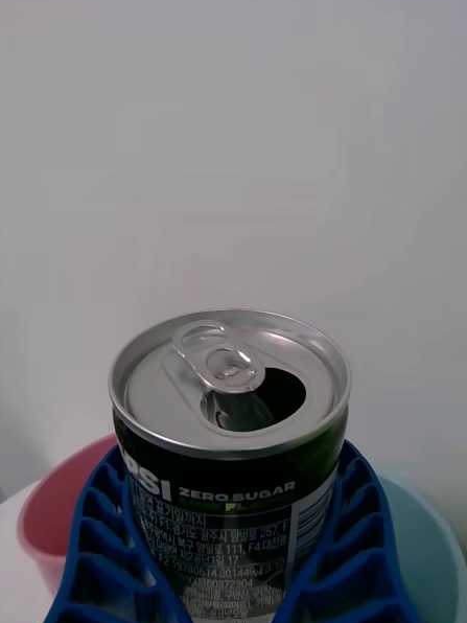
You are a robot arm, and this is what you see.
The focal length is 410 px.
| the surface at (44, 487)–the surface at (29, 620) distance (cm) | 27.3 |
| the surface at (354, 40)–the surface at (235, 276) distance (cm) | 16.1 |
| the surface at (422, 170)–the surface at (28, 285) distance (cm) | 49.8 |
